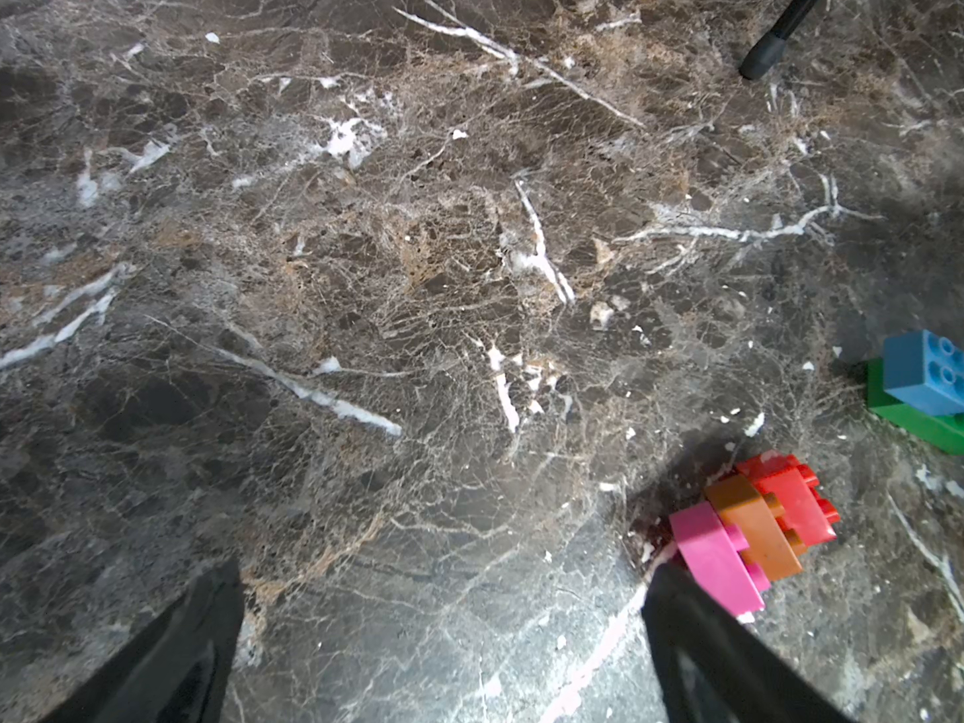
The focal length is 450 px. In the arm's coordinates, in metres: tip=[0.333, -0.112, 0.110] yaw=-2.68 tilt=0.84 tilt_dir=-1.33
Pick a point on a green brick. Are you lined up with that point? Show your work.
Green brick: pixel (937, 429)
Where the gripper would land if lowered straight down: (382, 546)
Offset right in the picture: about 0.317 m
Offset up in the picture: about 0.050 m
Picture right, in the arm's axes = (cos(yaw), sin(yaw)) = (cos(-2.68), sin(-2.68)) = (-0.895, -0.445)
Picture up, in the arm's axes = (-sin(yaw), cos(yaw)) = (0.445, -0.895)
Move = offset right * picture right + offset up * picture up = 0.317 * (-0.895, -0.445) + 0.050 * (0.445, -0.895) = (-0.261, -0.186) m
Target = tip + move = (0.333, -0.112) + (-0.261, -0.186) = (0.072, -0.298) m
Length of the move = sqrt((-0.261)^2 + (-0.186)^2) = 0.320 m
Lined up (within 0.02 m)? 0.320 >= 0.02, so no
